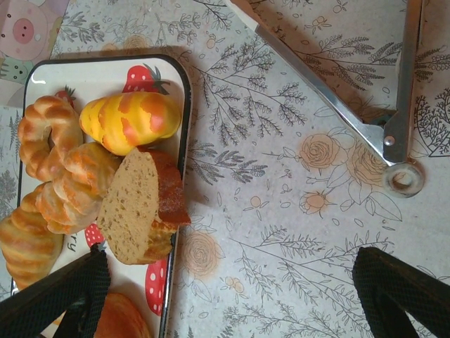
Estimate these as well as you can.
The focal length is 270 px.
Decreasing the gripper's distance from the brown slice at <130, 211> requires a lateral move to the left.
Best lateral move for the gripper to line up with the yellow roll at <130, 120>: left.
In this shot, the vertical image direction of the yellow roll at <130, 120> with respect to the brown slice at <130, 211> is up.
